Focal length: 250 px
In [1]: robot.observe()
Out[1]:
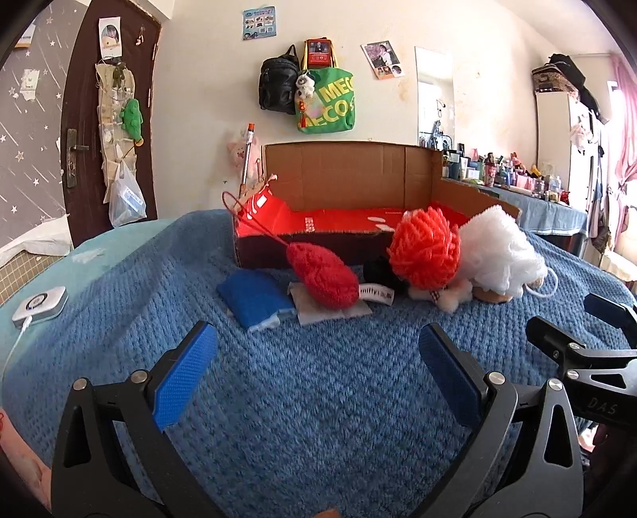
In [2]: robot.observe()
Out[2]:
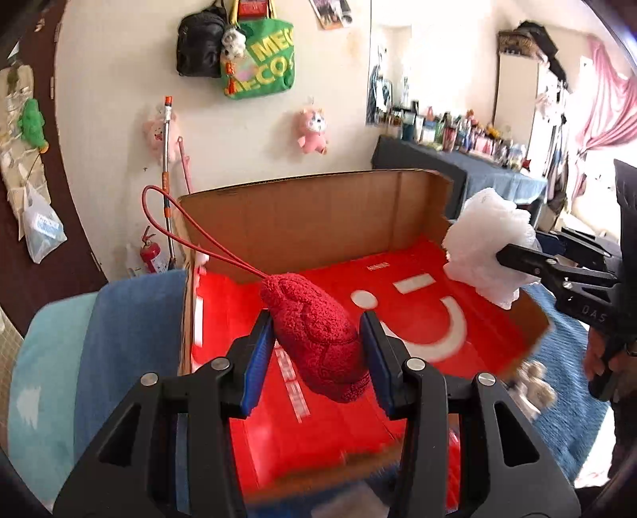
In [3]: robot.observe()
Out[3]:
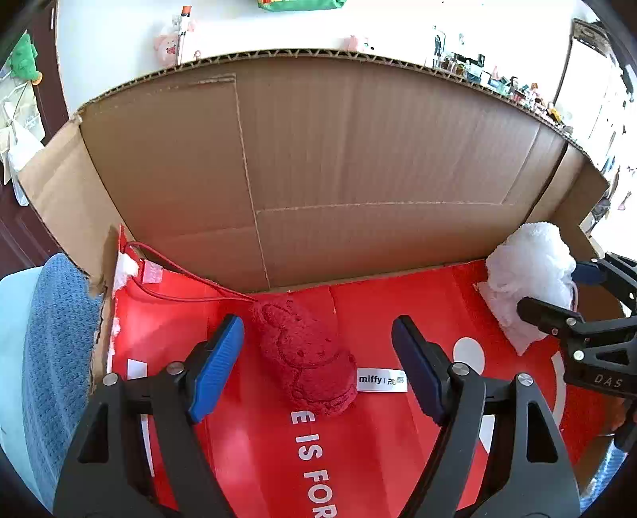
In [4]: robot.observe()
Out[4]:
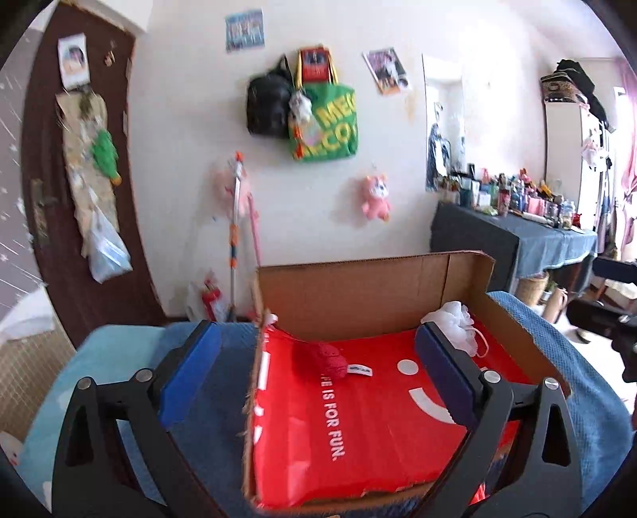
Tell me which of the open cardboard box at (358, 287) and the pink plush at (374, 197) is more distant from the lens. the pink plush
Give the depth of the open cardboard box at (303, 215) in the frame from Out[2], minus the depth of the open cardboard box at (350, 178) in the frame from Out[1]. -6.5 in
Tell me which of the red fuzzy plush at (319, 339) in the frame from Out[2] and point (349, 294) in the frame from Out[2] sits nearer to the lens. the red fuzzy plush at (319, 339) in the frame from Out[2]
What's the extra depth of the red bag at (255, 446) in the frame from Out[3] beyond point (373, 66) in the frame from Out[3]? around 1.3 in
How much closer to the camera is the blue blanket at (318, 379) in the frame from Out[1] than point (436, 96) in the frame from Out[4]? 38.1 in
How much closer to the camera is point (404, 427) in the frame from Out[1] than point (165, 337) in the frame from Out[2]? 5.9 in
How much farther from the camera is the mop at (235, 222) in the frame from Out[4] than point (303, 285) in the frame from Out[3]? 37.5 in
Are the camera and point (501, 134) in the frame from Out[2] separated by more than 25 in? yes
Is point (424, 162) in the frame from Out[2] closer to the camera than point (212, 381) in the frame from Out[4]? no
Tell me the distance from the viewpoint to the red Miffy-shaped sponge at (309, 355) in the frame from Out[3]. around 4.3 in
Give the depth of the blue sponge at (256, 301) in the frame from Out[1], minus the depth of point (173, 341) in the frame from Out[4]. -6.9 in
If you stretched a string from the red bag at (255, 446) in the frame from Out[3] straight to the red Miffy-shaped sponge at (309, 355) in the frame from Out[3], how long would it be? around 2.4 in
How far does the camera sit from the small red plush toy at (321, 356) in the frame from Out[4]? around 11.9 in
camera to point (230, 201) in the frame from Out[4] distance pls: around 44.3 in
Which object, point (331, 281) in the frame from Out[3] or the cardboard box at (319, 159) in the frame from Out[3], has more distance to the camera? point (331, 281) in the frame from Out[3]
